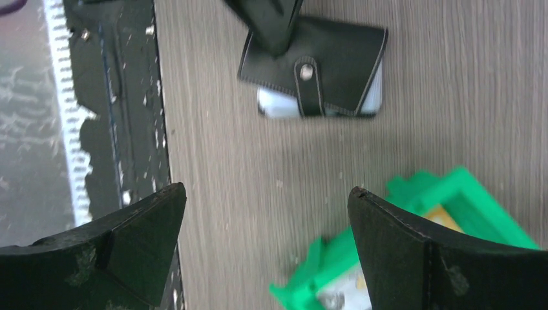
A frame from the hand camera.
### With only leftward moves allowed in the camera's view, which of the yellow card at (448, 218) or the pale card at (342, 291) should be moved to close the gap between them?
the yellow card

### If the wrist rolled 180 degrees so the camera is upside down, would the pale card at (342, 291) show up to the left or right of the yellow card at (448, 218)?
right

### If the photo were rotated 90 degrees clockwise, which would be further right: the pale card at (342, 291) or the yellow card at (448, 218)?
the yellow card

